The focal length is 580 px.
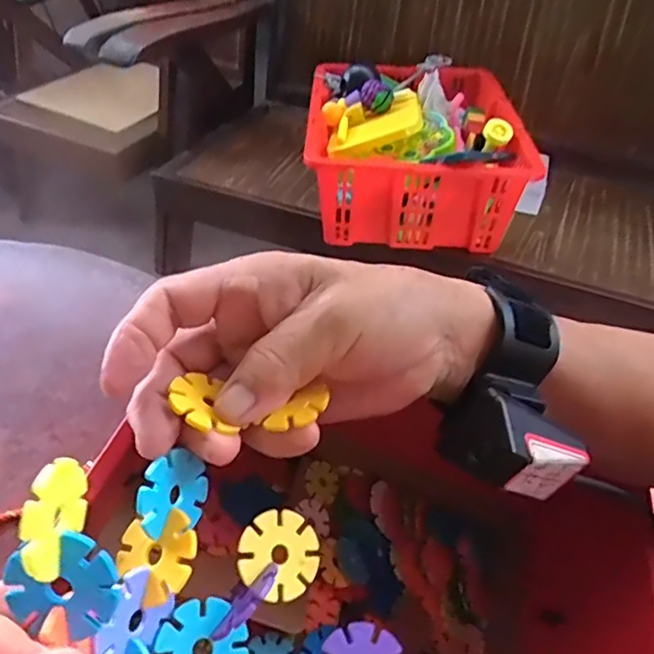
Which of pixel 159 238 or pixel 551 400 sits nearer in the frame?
pixel 551 400

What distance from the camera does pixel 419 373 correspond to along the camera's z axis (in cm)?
23.5

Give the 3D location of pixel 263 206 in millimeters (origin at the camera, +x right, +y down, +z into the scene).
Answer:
(-109, -208, 995)

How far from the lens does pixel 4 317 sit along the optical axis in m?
0.567

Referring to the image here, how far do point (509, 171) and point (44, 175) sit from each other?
3.467ft

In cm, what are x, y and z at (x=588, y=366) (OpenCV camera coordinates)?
(12.1, 1.8, 26.9)

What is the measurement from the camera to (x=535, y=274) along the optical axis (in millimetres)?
881

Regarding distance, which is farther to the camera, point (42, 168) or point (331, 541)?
point (42, 168)

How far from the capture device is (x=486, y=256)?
0.893 meters

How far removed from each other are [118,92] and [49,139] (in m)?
0.234

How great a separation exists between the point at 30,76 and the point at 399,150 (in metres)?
1.005

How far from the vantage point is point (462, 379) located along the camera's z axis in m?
0.251

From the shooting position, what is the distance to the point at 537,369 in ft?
0.850

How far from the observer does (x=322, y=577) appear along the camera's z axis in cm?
37.5

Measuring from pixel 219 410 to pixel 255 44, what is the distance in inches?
50.50

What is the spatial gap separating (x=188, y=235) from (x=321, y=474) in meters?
0.879

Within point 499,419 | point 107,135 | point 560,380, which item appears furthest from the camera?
point 107,135

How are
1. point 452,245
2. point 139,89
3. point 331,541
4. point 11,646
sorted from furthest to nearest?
point 139,89 > point 452,245 > point 331,541 > point 11,646

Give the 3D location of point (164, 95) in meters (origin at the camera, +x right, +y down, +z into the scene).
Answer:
(-0.322, -0.458, 1.148)

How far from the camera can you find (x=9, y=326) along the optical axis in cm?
56.0

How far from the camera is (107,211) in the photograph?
4.225ft

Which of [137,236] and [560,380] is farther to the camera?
[137,236]

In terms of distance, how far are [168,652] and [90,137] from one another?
4.117ft
